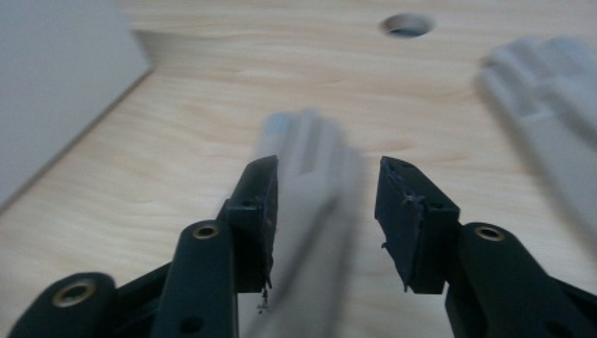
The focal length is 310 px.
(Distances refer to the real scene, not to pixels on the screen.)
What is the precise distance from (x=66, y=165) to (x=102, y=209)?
0.214 feet

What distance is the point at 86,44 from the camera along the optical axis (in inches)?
9.82

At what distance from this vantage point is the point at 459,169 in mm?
194

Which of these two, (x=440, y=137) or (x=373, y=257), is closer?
(x=373, y=257)

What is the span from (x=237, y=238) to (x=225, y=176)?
14.4 cm

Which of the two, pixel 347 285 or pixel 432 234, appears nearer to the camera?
pixel 432 234

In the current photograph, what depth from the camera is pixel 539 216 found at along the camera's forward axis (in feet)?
0.551

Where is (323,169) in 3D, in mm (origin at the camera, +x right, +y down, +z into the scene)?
(15, 1, 189)

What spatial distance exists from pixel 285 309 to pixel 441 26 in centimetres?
30.0

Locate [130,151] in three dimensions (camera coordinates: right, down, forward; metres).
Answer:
(-0.134, -0.014, 0.244)

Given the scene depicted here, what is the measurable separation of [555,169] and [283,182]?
6.08 inches

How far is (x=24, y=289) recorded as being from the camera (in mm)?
180

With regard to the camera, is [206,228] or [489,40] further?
[489,40]

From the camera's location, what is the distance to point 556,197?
17.3 centimetres

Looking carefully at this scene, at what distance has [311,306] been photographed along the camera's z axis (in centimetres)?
14.8

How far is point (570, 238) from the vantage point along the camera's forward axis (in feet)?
0.519

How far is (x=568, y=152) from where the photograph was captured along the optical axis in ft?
0.573
